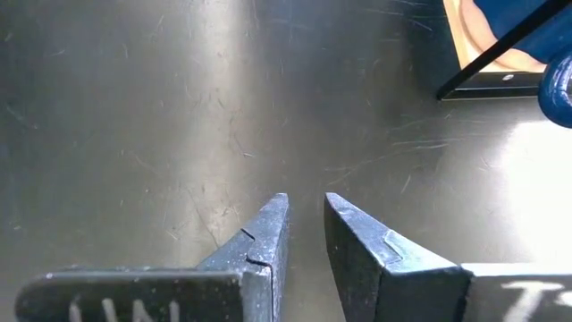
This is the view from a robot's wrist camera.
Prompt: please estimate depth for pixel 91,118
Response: roughly 24.0 centimetres

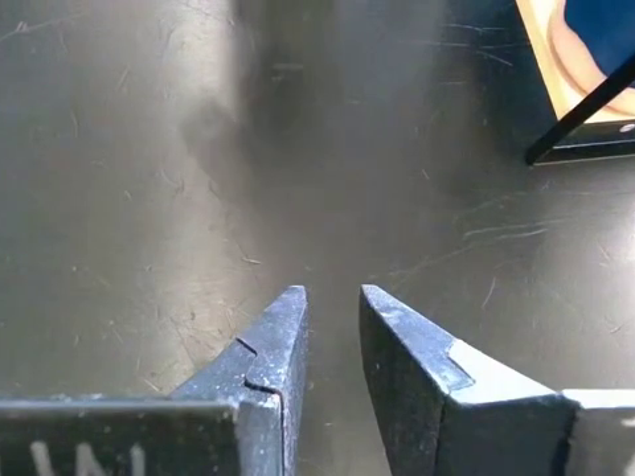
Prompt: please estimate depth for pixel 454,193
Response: roughly 26.9 centimetres

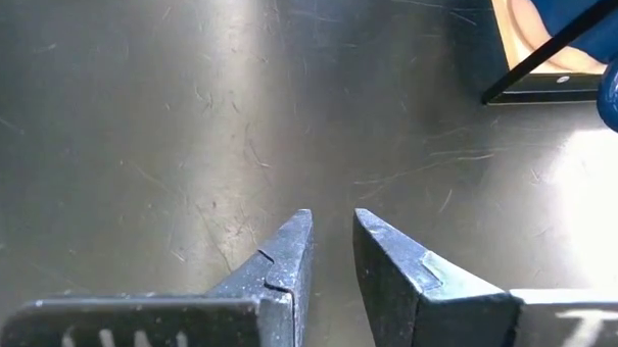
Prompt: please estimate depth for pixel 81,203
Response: roughly 22.4 centimetres

